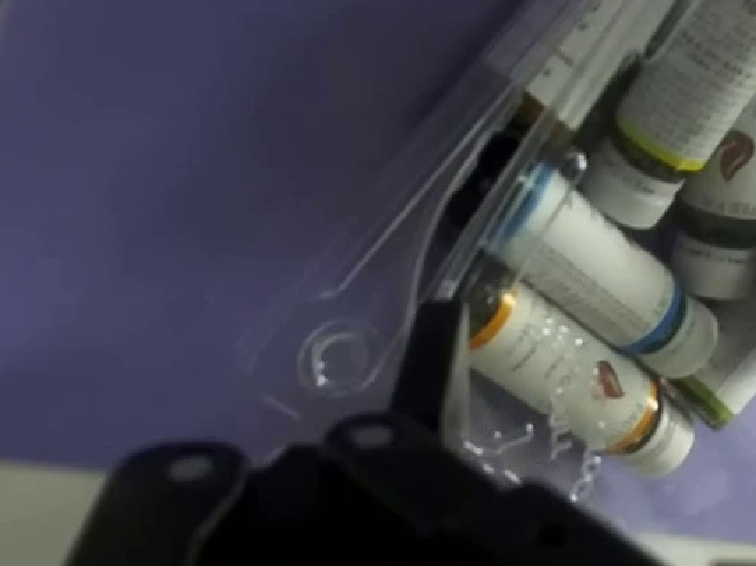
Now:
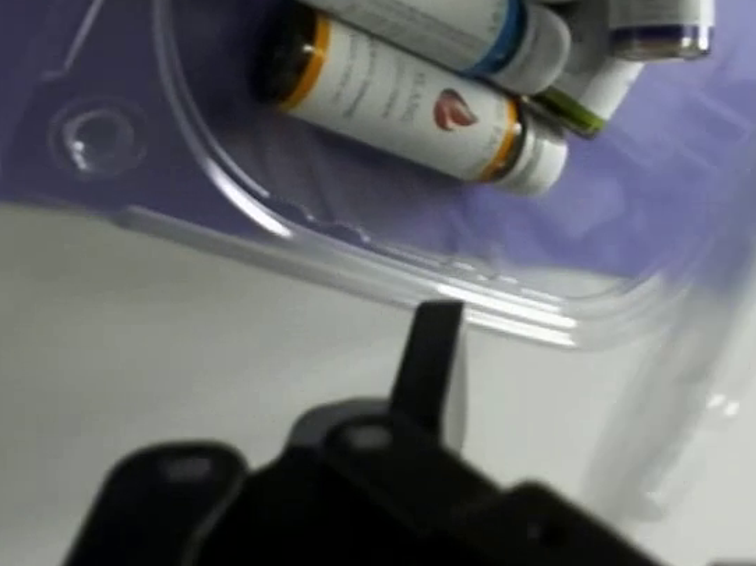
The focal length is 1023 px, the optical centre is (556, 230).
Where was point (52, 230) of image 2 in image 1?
hidden
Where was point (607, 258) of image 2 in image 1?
[719, 516]
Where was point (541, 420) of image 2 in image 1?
out of view
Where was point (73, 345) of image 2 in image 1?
out of view
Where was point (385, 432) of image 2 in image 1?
on the gripper
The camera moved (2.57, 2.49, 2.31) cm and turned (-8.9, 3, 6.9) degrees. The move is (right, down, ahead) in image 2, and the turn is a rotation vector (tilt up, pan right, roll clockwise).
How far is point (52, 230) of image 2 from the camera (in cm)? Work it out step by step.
Same point in image 1: hidden, so can't triangulate
Depth ≈ 22.5 cm
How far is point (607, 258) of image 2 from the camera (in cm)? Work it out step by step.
Same point in image 1: (719, 516)
Lens distortion: small
With the camera's turn undone = (719, 516) rotated by (8.9, -3, -6.9) degrees = (683, 332)
Parallax in x = 683 − 607 = 76 px
Pixels from centre = 683 − 556 = 127 px
Depth = (focal length × move right − pixels from centre × move ahead) / parallax = (1023 × 2.57 − 127 × 2.31) / 76 = (2629.11 − 293.37) / 76 = 2335.74 / 76 = 30.7 cm
